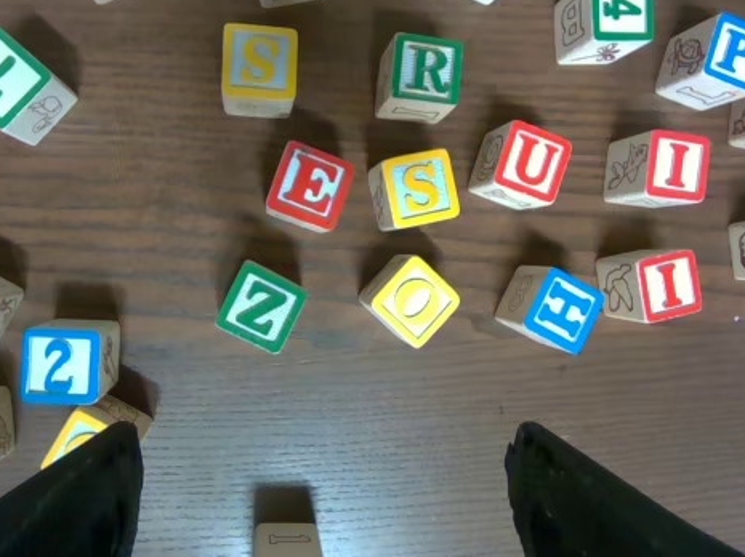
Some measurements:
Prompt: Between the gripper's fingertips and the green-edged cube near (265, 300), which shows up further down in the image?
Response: The gripper's fingertips.

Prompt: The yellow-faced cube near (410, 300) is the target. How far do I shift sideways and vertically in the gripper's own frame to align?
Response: Right by 3.9 cm and down by 3.8 cm.

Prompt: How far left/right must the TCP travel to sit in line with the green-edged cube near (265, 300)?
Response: Left by 2.2 cm.

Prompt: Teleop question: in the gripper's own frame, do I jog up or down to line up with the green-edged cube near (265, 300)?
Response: Down.

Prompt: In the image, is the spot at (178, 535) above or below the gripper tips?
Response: Below.

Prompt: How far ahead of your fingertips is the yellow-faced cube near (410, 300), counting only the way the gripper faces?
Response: 12.3 cm.

